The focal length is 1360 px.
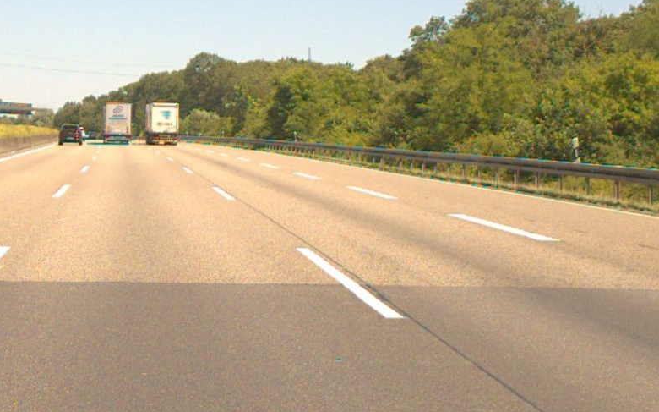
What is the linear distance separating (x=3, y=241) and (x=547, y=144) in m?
28.0

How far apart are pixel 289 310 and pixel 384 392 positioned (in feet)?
11.6

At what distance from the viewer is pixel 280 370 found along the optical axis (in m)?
8.67

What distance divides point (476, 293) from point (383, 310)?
1.66m

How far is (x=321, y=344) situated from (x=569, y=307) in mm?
3166

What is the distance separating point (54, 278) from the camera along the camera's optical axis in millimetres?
13529

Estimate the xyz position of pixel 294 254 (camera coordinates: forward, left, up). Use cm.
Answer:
(1643, 43, -55)

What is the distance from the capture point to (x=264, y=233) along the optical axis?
19.8 m

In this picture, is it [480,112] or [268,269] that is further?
[480,112]

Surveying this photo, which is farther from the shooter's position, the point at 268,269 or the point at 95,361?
the point at 268,269

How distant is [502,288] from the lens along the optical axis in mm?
13461

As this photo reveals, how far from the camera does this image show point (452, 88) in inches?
2195

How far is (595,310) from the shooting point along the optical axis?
1201 centimetres

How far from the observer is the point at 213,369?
28.4 ft

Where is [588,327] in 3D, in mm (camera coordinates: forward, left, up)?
(11208, -2032, -909)

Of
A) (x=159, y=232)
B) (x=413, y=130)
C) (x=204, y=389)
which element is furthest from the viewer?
(x=413, y=130)

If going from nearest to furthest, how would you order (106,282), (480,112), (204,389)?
(204,389) < (106,282) < (480,112)

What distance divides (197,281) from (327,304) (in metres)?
1.84

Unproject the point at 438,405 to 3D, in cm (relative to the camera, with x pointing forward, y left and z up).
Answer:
(776, -59, -105)

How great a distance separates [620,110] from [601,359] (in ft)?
116

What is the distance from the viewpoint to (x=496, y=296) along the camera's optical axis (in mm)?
12836

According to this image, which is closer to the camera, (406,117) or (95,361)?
(95,361)

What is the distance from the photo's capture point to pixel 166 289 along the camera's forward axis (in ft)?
41.6
